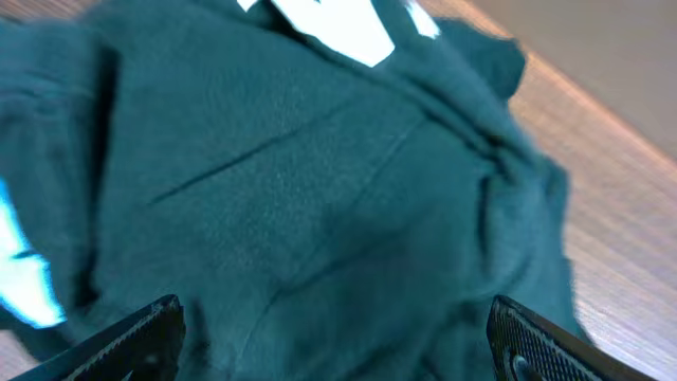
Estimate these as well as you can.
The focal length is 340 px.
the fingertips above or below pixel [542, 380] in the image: above
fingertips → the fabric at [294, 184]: 11.5 centimeters
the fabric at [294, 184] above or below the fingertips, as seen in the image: above
